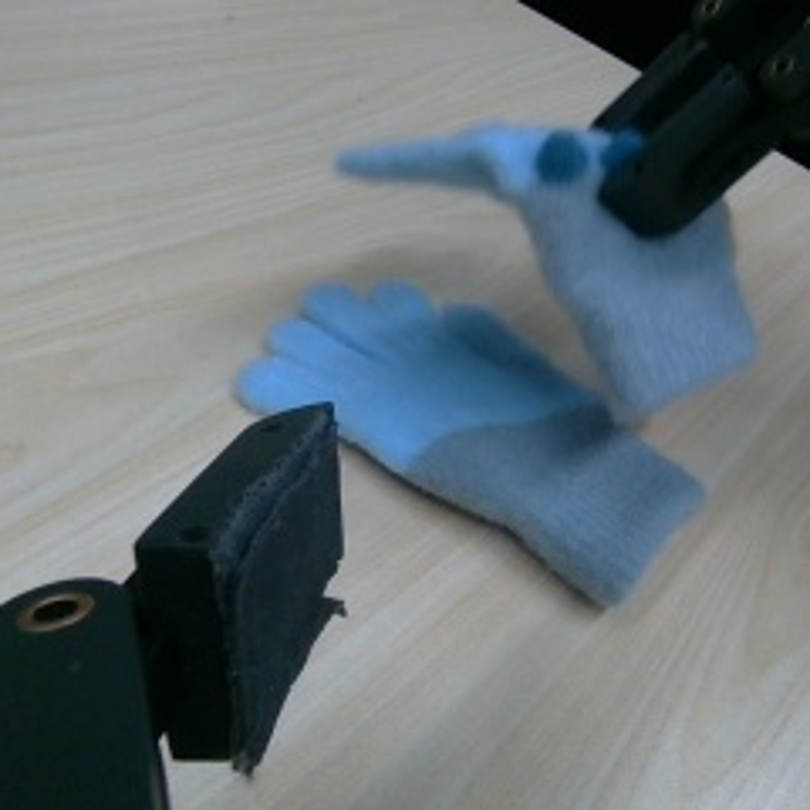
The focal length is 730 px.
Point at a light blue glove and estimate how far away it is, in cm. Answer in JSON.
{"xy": [457, 406], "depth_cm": 21.2}
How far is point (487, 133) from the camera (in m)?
0.169
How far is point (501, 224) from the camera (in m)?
0.312
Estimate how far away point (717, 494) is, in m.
0.233
